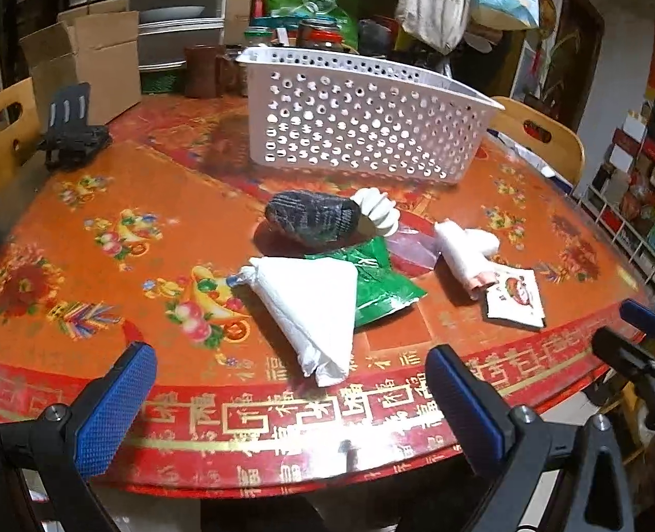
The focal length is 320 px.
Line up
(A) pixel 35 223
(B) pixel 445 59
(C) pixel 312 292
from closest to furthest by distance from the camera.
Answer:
(C) pixel 312 292
(A) pixel 35 223
(B) pixel 445 59

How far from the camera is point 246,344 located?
184 mm

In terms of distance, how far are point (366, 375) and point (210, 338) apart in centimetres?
9.8

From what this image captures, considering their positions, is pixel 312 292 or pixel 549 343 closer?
pixel 312 292

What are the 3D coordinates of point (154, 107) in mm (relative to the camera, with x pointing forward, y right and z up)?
(481, -323, 301)

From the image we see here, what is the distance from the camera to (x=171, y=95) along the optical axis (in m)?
0.552

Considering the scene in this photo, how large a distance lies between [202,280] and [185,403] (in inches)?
3.65

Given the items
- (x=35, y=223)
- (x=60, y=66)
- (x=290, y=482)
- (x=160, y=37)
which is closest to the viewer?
(x=290, y=482)

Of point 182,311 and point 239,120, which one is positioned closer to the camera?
point 182,311

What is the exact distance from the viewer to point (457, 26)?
2.481ft

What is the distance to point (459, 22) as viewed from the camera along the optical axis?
74.7 cm

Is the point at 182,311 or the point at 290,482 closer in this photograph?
the point at 290,482

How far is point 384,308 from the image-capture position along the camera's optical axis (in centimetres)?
20.2

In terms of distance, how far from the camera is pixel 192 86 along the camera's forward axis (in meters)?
0.524

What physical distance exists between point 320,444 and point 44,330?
195 mm

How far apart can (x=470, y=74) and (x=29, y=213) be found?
1443 mm

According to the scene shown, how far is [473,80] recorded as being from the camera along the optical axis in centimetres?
106.2

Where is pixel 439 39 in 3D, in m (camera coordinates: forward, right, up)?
(0.811, 0.402, 0.740)

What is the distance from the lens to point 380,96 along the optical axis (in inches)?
10.97

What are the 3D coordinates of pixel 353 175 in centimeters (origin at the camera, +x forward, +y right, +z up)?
(36.1, 3.2, 10.6)

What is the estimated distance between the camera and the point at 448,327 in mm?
220

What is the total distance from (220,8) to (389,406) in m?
0.823

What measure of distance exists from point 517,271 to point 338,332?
20.7 cm
